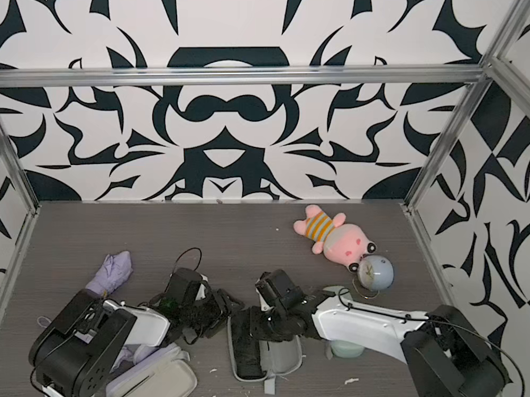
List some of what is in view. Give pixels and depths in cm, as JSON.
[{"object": "lavender open umbrella case", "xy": [165, 389], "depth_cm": 85.8}, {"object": "pink plush pig toy", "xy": [346, 245], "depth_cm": 104.8}, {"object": "blue round alarm clock", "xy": [375, 273], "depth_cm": 97.4}]
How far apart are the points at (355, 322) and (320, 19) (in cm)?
66.1
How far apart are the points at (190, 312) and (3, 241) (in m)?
0.645
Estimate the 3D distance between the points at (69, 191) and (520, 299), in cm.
120.0
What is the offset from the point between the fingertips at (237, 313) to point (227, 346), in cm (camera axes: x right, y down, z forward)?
-2.6, 7.0, -3.7
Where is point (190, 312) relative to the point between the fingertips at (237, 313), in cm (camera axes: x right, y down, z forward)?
-10.7, -2.3, -12.1
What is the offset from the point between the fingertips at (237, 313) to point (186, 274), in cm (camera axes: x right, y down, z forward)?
-11.3, -10.4, -14.9
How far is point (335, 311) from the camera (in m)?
0.631
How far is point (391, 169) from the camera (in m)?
1.173
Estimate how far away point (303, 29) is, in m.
0.883
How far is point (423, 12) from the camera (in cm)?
85.8
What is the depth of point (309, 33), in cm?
88.7
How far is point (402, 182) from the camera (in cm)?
121.3
